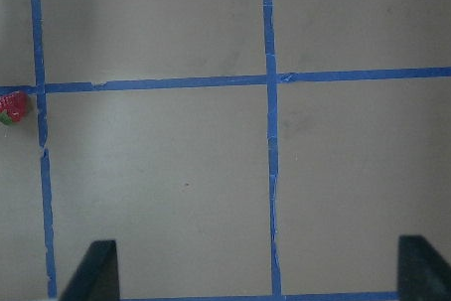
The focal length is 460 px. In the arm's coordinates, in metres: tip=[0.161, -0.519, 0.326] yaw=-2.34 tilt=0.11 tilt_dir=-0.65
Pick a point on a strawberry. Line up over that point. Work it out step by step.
Strawberry: at (10, 106)
Going straight down, the gripper lands at: (239, 139)
Gap right in the picture ~ -0.228 m
Gap up in the picture ~ 0.041 m
Picture right, in the arm's axes = (cos(yaw), sin(yaw)) = (cos(-2.34), sin(-2.34)) = (-0.696, -0.718)
Picture up, in the arm's axes = (-sin(yaw), cos(yaw)) = (0.718, -0.696)
Move = gap right * picture right + gap up * picture up = -0.228 * (-0.696, -0.718) + 0.041 * (0.718, -0.696) = (0.188, 0.135) m
Target = tip + move = (0.161, -0.519) + (0.188, 0.135) = (0.349, -0.384) m
Length of the move = sqrt(0.188**2 + 0.135**2) = 0.231 m
Lined up already (within 0.02 m)? 0.231 >= 0.02, so no
